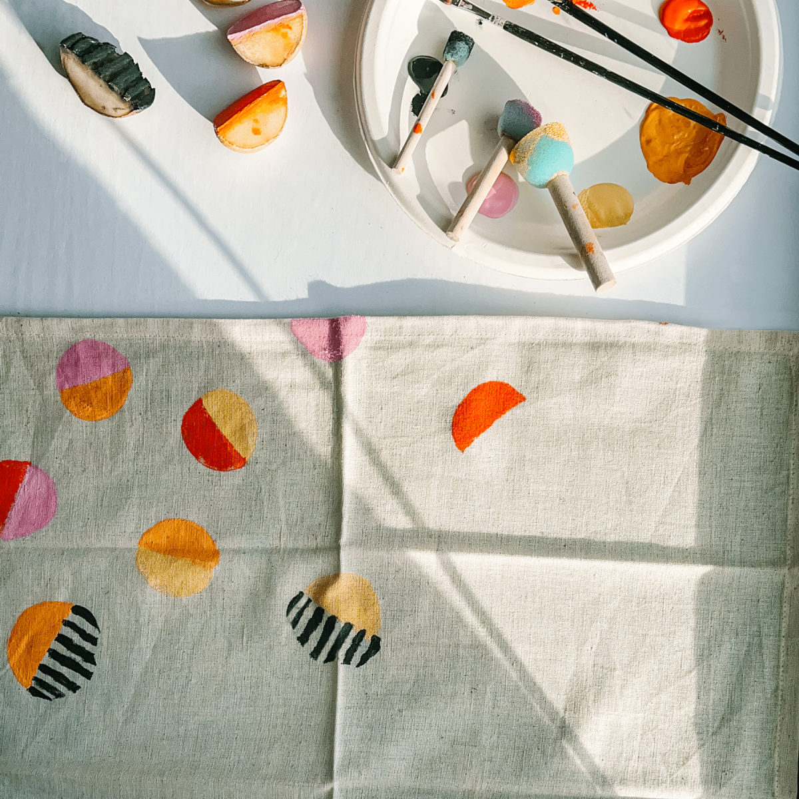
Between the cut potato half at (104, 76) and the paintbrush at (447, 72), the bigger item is the paintbrush.
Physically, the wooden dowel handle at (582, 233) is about six centimetres in length.
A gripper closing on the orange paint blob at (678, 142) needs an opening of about five centimetres.
